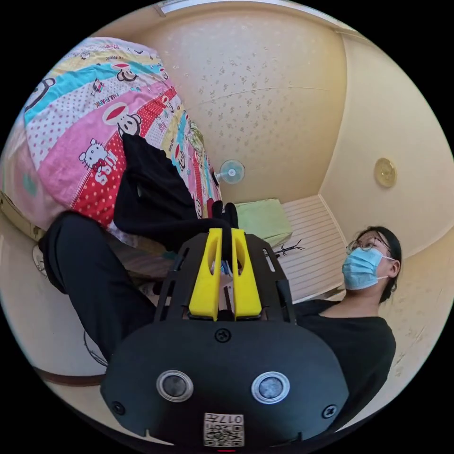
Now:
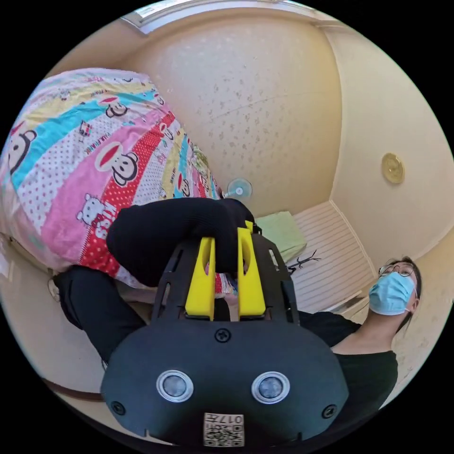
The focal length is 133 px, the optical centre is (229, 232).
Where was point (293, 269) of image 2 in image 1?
[277, 255]
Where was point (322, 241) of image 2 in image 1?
[308, 232]
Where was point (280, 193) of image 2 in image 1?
[271, 180]
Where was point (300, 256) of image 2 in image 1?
[285, 244]
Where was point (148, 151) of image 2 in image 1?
[151, 117]
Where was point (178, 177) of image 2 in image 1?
[176, 147]
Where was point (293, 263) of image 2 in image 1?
[278, 250]
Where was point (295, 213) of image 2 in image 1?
[284, 201]
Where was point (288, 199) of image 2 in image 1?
[279, 187]
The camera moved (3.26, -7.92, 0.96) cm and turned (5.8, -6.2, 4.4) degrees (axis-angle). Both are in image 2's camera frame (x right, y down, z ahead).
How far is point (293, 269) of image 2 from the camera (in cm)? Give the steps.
Match in image 1: (277, 255)
Lens distortion: too large to triangulate
Depth ≈ 231.0 cm
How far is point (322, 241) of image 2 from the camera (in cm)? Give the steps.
Match in image 1: (308, 232)
Lens distortion: too large to triangulate
Depth ≈ 235.5 cm
